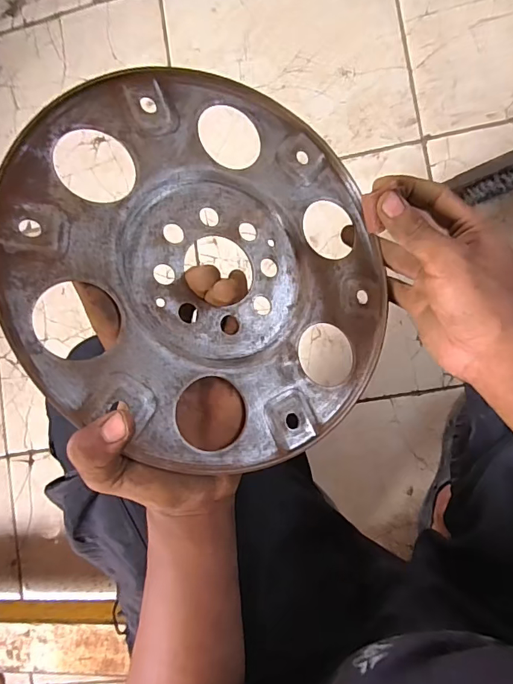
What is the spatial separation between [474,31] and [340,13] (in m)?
0.223

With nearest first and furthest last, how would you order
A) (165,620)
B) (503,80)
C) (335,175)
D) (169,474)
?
(169,474)
(165,620)
(335,175)
(503,80)

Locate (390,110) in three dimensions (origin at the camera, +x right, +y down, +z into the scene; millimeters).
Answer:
(225, -382, 770)

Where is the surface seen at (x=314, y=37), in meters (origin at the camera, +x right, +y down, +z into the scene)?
(0.101, -0.521, 0.808)

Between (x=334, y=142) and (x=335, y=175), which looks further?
(x=334, y=142)

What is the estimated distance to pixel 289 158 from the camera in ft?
1.146

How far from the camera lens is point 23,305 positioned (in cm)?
25.9

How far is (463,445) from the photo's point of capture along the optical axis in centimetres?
54.7

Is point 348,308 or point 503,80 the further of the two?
point 503,80

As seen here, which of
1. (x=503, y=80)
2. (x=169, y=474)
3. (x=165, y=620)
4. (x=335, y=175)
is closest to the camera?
(x=169, y=474)

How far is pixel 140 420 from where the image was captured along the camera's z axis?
274 millimetres

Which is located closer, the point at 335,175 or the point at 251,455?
the point at 251,455

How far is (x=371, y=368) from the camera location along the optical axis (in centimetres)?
34.6

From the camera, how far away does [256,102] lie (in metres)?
0.343

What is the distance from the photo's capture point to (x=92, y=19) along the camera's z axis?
89.4 cm

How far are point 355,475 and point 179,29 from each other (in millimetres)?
846

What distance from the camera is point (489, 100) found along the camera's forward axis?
28.81 inches

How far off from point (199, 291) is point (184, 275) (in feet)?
0.047

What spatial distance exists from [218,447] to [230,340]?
73 millimetres

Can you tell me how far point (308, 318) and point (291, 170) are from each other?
0.372 feet

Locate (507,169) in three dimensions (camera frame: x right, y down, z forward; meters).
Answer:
(0.382, -0.259, 0.687)

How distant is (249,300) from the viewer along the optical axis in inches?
12.71

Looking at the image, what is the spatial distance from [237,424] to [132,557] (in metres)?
0.150
